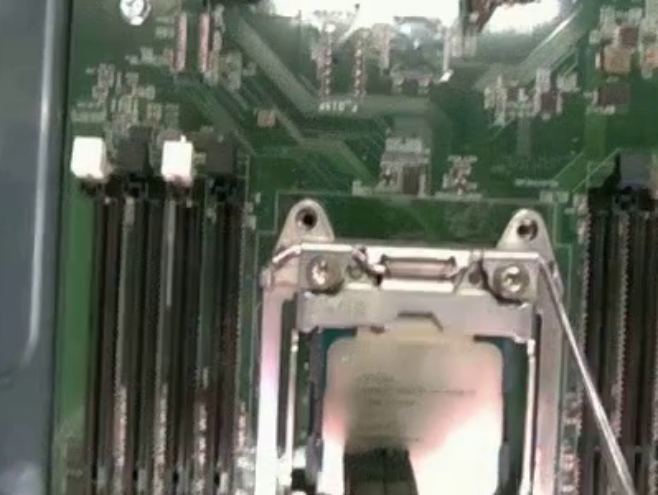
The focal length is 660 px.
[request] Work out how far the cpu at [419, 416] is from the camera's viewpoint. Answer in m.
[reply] I'd estimate 0.161 m.
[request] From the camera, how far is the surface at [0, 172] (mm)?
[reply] The depth is 142 mm.
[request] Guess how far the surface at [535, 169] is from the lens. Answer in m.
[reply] Depth: 0.165 m.
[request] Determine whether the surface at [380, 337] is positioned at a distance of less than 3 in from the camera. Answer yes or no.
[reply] No
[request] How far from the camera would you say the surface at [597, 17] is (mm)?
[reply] That's 163 mm.
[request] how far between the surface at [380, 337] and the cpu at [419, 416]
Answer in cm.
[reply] ~2.1 cm
